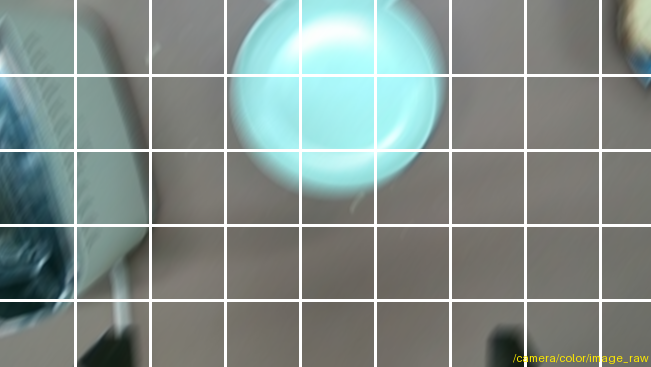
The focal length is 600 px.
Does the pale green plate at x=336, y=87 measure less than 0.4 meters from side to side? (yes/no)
Yes
